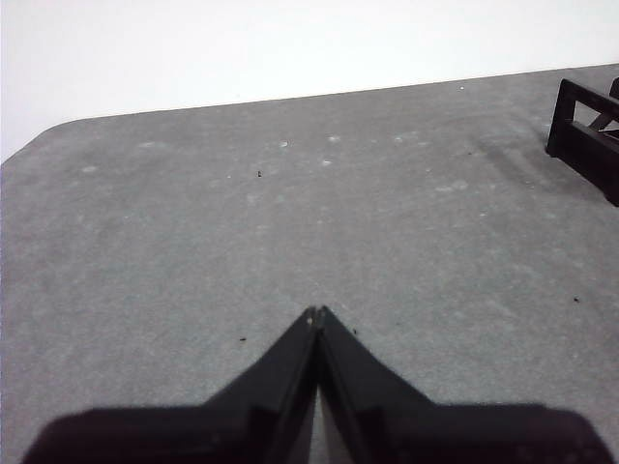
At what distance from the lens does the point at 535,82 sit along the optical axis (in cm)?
68.2

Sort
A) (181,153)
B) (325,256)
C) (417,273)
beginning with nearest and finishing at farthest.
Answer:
(417,273) → (325,256) → (181,153)

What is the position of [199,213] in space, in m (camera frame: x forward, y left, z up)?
(0.427, 0.114, 0.019)

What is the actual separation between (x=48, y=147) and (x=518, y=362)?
64.2cm

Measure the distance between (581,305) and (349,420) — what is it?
266 millimetres

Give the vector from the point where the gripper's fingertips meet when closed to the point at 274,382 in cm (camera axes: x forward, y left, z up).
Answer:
(-3.7, 0.9, 0.0)

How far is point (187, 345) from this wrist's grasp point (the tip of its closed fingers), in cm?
18.7

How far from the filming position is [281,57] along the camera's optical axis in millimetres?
694

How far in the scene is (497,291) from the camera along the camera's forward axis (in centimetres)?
30.2

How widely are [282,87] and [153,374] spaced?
558mm

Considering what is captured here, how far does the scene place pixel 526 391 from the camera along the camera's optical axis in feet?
0.78

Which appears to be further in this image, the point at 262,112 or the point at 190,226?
the point at 262,112

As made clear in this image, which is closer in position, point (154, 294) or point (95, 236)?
point (154, 294)

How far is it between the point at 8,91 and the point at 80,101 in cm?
10.6

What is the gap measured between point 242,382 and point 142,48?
702mm

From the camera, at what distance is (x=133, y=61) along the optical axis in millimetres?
675

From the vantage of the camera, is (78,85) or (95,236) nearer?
(95,236)

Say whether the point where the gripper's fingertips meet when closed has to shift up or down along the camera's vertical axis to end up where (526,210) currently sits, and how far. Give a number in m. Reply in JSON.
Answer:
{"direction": "up", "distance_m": 0.049}

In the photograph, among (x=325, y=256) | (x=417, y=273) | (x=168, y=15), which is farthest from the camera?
(x=168, y=15)

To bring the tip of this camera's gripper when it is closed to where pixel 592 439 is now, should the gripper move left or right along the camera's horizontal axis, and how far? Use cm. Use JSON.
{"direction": "right", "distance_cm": 3.2}

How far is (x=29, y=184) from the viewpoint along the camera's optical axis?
0.51 metres

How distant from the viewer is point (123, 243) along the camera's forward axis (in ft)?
1.29

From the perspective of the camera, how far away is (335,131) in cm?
58.2

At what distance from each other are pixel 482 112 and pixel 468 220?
0.918 feet

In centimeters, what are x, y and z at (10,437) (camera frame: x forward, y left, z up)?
(23.8, 16.7, -11.2)

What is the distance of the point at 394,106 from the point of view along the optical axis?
0.65 meters

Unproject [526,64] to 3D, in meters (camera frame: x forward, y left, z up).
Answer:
(0.741, -0.352, 0.283)
